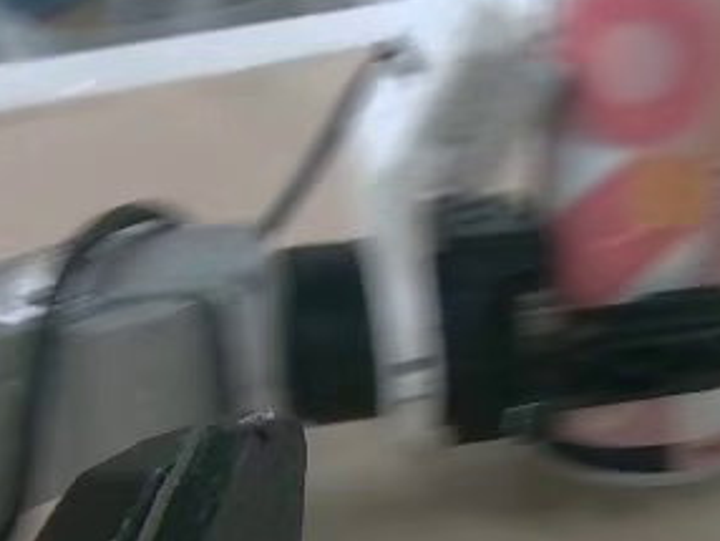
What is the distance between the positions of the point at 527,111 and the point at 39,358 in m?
0.123

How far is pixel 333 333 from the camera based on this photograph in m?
0.251

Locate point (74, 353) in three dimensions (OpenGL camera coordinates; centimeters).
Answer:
(-6.2, -1.9, -23.4)

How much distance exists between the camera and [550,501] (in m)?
0.267

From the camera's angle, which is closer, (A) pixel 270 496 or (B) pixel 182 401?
(A) pixel 270 496

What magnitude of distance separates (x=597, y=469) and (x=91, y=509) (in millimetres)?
205

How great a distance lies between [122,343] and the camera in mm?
237

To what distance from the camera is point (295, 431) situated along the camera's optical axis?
0.100m

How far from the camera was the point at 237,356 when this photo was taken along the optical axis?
0.247m

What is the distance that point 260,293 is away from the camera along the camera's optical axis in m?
0.249

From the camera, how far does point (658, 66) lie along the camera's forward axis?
21.7cm

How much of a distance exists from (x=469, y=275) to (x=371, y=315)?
2.7 cm

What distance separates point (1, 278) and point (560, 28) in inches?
5.59

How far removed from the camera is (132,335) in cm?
23.7

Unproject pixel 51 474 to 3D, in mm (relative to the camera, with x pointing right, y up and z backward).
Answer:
(-69, -47, -237)

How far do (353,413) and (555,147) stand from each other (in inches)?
3.34

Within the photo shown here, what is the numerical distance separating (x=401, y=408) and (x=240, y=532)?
17.5cm

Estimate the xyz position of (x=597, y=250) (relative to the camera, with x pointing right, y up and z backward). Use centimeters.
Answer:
(5.8, 0.5, -24.1)

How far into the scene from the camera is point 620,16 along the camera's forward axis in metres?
0.217
